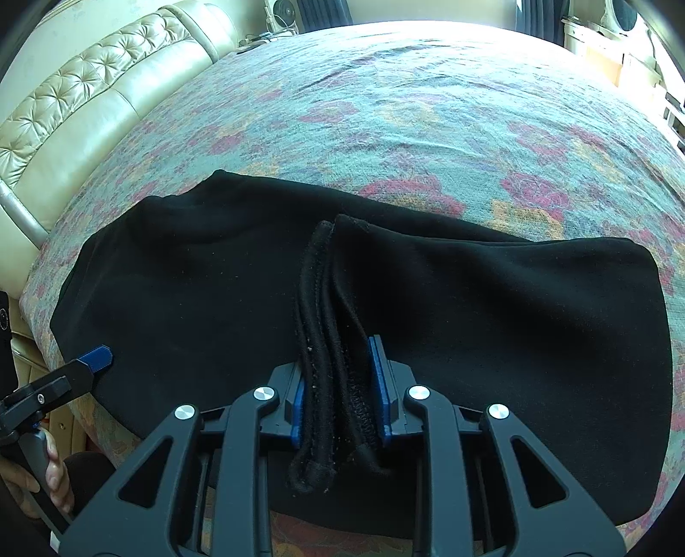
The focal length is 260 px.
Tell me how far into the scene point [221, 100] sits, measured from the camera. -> approx. 19.4 in
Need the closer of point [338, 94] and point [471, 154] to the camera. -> point [471, 154]
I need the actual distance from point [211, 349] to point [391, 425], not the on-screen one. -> approx. 5.0 in
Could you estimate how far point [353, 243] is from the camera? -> approx. 5.2 in
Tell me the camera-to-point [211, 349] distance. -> approx. 5.8 in
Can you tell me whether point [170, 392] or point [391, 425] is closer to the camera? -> point [391, 425]
